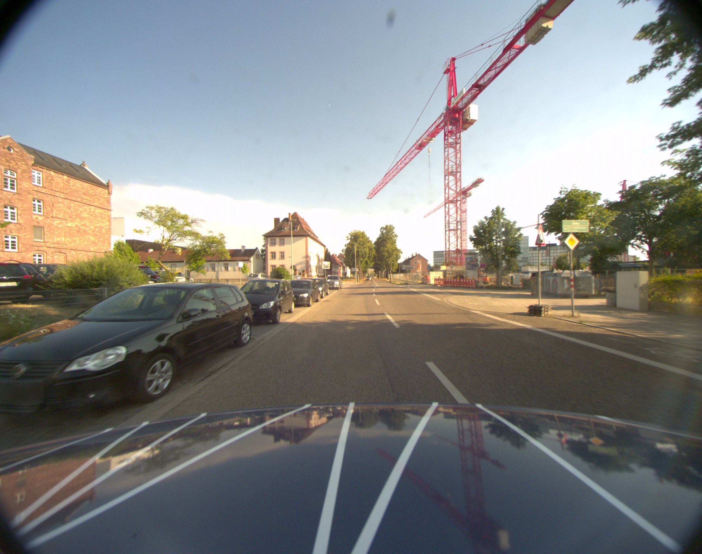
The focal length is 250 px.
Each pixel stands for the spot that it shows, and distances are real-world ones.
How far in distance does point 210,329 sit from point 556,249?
933 inches

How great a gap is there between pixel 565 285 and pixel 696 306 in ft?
20.0

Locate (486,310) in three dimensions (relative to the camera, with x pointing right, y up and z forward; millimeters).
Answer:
(5577, -1300, 10294)

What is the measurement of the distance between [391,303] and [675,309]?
10.3m

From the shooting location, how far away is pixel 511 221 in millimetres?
28875

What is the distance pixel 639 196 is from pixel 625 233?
429 centimetres

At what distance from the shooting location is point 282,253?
61.6 m

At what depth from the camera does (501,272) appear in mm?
27806

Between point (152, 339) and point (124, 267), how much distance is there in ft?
32.7

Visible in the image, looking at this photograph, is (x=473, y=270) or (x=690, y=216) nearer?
(x=690, y=216)

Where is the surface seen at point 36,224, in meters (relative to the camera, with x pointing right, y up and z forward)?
(-43.56, 7.54, 33.97)

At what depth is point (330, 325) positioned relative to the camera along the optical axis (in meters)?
8.57

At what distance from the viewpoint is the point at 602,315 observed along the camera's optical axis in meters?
9.02

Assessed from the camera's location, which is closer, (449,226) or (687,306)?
(687,306)

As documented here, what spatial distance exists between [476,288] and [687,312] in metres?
20.4

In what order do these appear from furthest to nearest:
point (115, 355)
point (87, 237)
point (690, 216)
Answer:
point (87, 237)
point (690, 216)
point (115, 355)

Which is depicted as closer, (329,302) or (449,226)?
(329,302)

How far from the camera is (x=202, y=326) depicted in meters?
4.12

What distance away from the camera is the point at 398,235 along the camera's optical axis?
7402cm

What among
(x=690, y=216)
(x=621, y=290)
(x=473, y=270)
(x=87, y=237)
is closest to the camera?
(x=621, y=290)

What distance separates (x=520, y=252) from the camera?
27.4 m

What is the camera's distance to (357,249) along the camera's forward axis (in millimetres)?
58506

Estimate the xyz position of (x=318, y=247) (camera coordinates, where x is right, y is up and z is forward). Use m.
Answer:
(-10.00, 9.66, 72.63)
